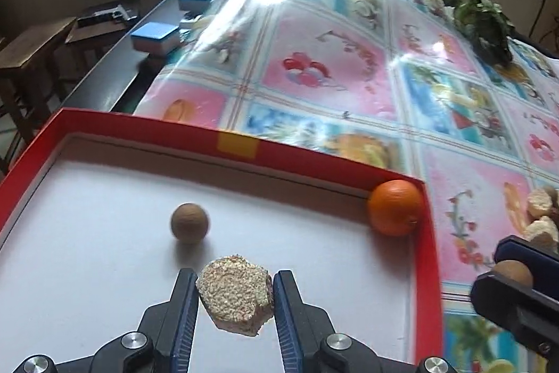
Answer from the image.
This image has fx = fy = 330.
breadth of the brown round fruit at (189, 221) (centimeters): 2.0
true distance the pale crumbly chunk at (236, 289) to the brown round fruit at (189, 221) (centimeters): 6.6
